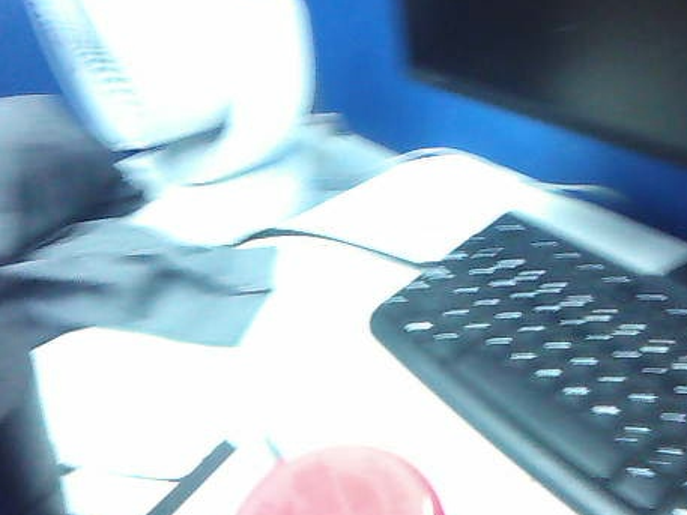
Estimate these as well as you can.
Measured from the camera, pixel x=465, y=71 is 428 mm away.
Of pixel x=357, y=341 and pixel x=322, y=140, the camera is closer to pixel x=357, y=341.
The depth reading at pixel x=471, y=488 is 356 mm.
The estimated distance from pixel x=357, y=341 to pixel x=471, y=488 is 137 mm.
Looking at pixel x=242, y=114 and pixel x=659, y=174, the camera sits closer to pixel x=659, y=174.
